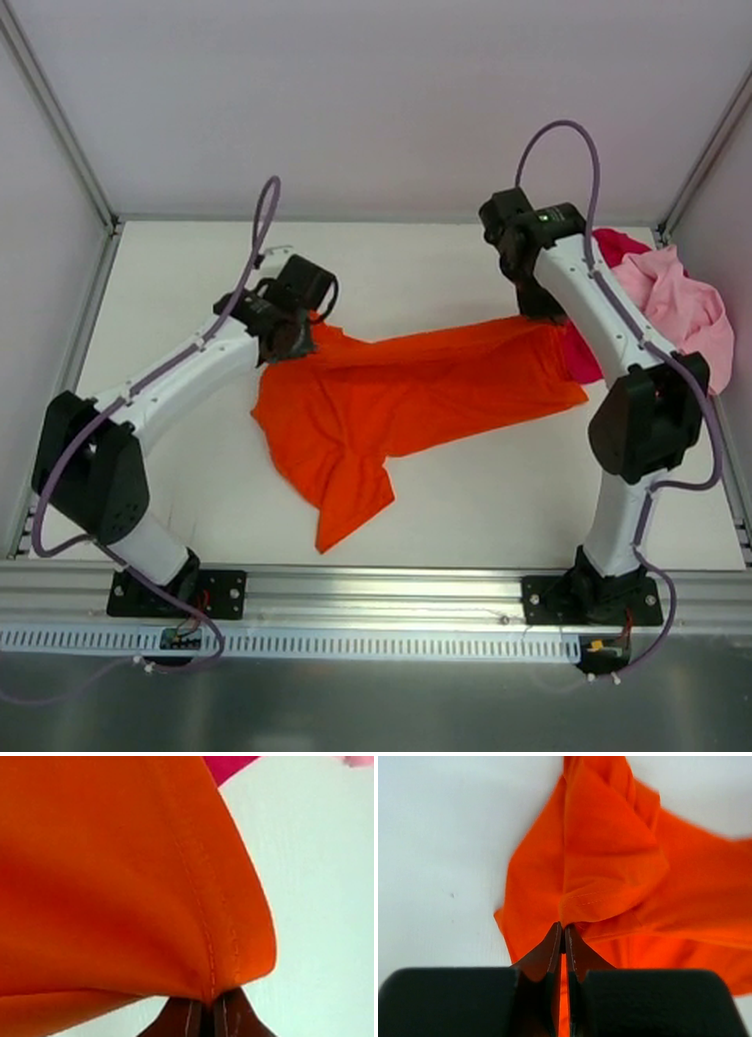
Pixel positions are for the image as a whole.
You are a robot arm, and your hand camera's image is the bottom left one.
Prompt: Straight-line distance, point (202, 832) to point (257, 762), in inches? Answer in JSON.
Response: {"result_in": 8.2}

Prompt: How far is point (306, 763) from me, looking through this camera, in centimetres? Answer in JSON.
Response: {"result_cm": 35.3}

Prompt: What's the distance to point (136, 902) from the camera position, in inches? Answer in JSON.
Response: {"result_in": 5.8}

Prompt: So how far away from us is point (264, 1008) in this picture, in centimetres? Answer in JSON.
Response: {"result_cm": 41.6}

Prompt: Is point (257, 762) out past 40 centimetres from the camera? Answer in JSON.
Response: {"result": false}

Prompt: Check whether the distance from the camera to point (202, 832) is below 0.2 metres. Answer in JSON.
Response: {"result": true}

